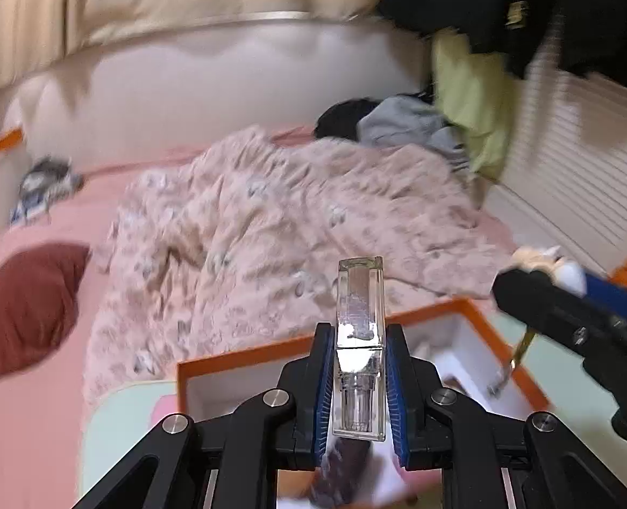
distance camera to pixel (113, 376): 44.8 centimetres
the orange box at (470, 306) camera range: 25.2 centimetres
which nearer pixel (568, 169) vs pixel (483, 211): pixel (568, 169)
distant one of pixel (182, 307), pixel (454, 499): pixel (182, 307)
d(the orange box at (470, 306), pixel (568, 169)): 75.4 centimetres
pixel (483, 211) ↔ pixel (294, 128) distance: 84.8 centimetres
